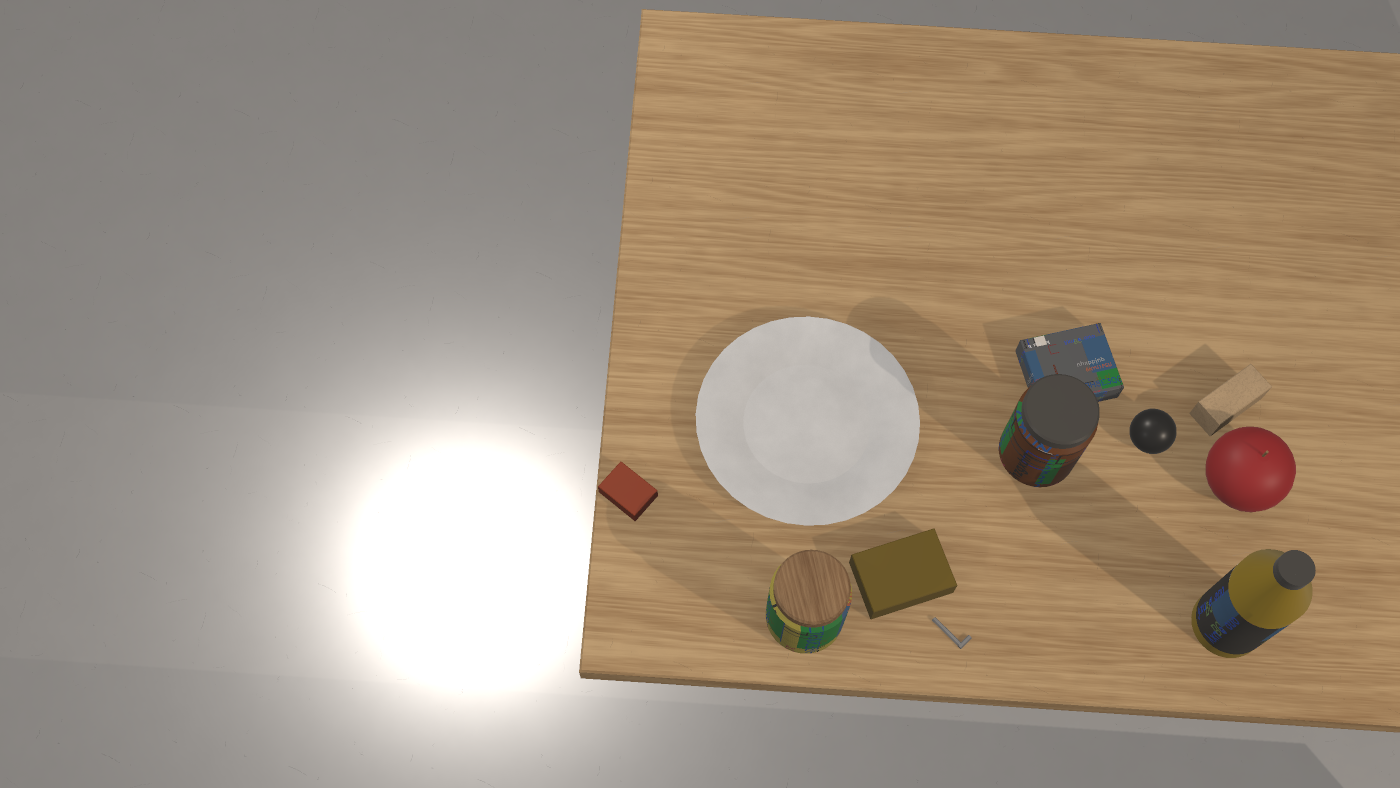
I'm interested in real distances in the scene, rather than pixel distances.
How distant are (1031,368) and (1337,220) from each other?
373mm

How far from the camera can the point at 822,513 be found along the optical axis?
147.3 centimetres

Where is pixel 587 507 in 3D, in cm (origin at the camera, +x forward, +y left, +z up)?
(229.7, 16.2, -16.3)

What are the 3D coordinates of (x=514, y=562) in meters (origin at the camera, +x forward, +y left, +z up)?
(2.265, 0.263, -0.239)

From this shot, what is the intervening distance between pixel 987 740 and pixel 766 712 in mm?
303

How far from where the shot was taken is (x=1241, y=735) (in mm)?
2180

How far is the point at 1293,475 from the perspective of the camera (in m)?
1.45

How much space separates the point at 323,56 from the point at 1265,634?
5.924 feet

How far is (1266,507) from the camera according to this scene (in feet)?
4.76

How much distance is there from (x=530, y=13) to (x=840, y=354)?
4.254 feet

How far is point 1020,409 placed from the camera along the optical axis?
1.43 meters

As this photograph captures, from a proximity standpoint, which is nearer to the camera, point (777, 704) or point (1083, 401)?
point (1083, 401)

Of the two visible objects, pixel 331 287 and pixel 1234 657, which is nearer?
pixel 1234 657

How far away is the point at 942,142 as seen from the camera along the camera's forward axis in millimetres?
1642

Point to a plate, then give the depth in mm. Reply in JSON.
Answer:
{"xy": [807, 421], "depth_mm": 1519}

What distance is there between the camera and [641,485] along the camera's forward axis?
1.48m

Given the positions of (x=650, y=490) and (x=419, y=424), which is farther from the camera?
(x=419, y=424)

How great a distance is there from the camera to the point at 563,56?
8.491 feet

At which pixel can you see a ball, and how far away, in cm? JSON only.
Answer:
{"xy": [1153, 431], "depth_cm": 147.9}
